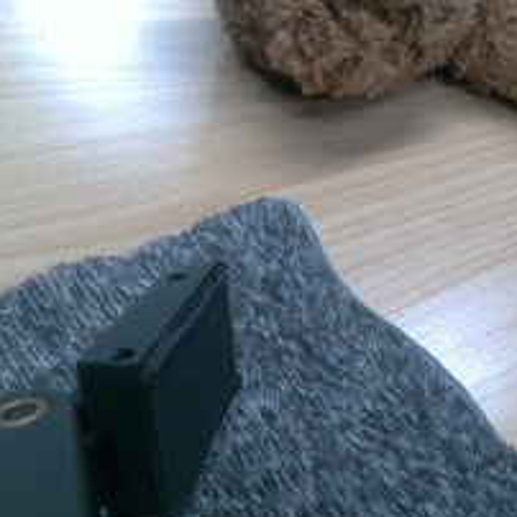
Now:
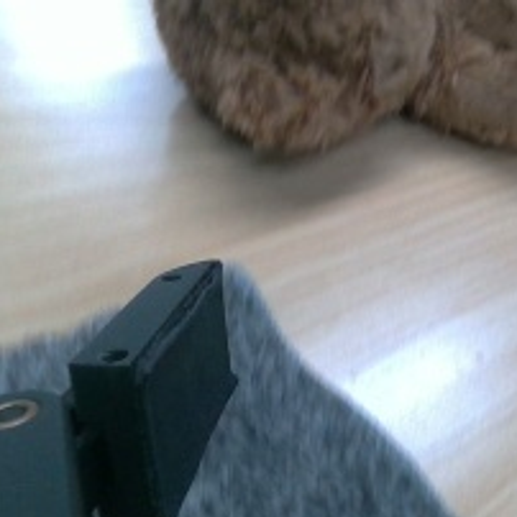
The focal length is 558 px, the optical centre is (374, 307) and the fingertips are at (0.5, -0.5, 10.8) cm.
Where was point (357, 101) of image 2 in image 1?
[404, 50]
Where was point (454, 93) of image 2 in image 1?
[496, 52]
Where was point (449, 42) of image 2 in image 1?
[493, 2]
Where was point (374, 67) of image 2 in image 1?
[424, 16]
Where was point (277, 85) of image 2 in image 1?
[330, 28]
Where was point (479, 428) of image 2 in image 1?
out of view
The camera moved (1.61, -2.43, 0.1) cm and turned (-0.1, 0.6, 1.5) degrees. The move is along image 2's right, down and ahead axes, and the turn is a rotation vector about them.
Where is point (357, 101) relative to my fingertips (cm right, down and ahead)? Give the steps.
Same point in image 1: (404, 50)
Lens distortion: small
Without the rotation = (404, 50) rotated by (0.1, -0.6, -1.5) degrees = (391, 48)
Shift in y = 48 - 101 = -53 px
Pixels from centre = 48 - 307 = -259 px
Depth = (focal length * move down - pixels from centre * move ahead) / shift = (558 * (-2.43) - (-259) * 0.1) / (-53) = (-1355.94 - (-25.9)) / (-53) = -1330.04 / (-53) = 25.1 cm
Right of the camera = (x - centre x) * depth / focal length = (357 - 374) * 25.1 / 558 = -0.8 cm
Down from the camera = (y - centre y) * depth / focal length = (101 - 307) * 25.1 / 558 = -9.3 cm
Offset = (right, down, depth) - fingertips = (-0.8, -9.3, 25.1) - (0.5, -0.5, 10.8) = (-1.3, -8.8, 14.3) cm
Is that point where the fingertips would close? no
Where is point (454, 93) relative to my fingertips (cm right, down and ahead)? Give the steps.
Same point in image 1: (496, 52)
Lens distortion: small
Without the rotation = (496, 52) rotated by (0.1, -0.6, -1.5) degrees = (483, 48)
Shift in y = 48 - 93 = -45 px
Pixels from centre = 48 - 307 = -259 px
Depth = (focal length * move down - pixels from centre * move ahead) / shift = (558 * (-2.43) - (-259) * 0.1) / (-45) = (-1355.94 - (-25.9)) / (-45) = -1330.04 / (-45) = 29.6 cm
Right of the camera = (x - centre x) * depth / focal length = (454 - 374) * 29.6 / 558 = 4.2 cm
Down from the camera = (y - centre y) * depth / focal length = (93 - 307) * 29.6 / 558 = -11.4 cm
Offset = (right, down, depth) - fingertips = (4.2, -11.4, 29.6) - (0.5, -0.5, 10.8) = (3.7, -10.9, 18.8) cm
Is that point where the fingertips would close? no
